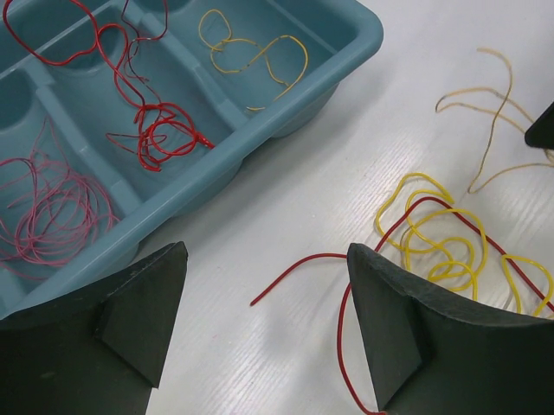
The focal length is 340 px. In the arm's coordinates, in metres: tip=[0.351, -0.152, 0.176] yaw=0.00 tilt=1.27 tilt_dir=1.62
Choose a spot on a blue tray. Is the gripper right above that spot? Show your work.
Blue tray: at (341, 34)
Going straight down, the gripper lands at: (299, 296)
Offset right in the picture ≈ 0.050 m
Offset up in the picture ≈ 0.217 m
Picture right, in the arm's axes = (cos(yaw), sin(yaw)) = (cos(0.00), sin(0.00)) = (1.000, 0.000)
Picture up, in the arm's axes = (-sin(yaw), cos(yaw)) = (0.000, 1.000)
Move = offset right × picture right + offset up × picture up = 0.050 × (1.000, 0.000) + 0.217 × (0.000, 1.000) = (0.050, 0.217) m
New position = tip + move = (0.351, -0.152) + (0.050, 0.217) = (0.401, 0.065) m
Distance to move = √(0.050² + 0.217²) = 0.223 m
Lined up (within 0.02 m)? 0.223 ≥ 0.02, so no
